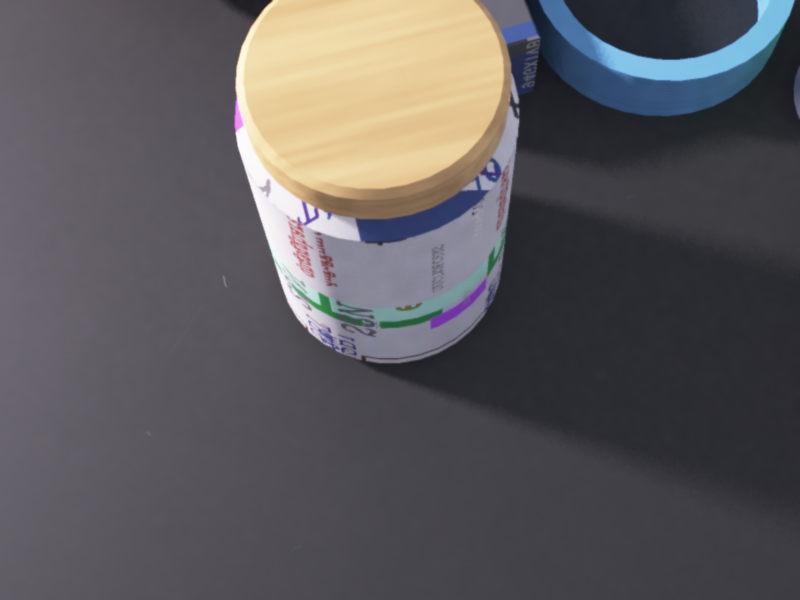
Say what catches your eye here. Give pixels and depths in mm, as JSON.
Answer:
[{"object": "jar", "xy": [381, 165], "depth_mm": 301}]

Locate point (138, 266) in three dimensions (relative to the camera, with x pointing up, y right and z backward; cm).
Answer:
(1.1, -8.9, -42.8)

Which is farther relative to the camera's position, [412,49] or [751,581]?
[751,581]

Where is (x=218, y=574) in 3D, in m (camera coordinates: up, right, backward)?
(-0.085, -0.056, -0.391)

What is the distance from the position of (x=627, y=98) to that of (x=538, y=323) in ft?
0.282

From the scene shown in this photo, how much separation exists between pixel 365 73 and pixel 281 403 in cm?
13.7

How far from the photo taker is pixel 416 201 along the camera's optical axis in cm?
30.4

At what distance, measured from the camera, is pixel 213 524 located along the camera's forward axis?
15.60 inches

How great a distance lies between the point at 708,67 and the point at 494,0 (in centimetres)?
7.5

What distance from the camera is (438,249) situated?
32.9 centimetres

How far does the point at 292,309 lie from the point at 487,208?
11.2cm

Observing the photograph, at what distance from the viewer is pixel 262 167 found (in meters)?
0.320

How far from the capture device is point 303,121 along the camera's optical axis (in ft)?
1.003

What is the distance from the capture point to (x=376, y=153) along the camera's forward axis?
0.991ft

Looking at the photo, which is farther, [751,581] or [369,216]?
[751,581]

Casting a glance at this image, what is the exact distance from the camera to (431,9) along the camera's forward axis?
316mm

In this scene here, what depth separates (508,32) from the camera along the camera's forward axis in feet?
1.362
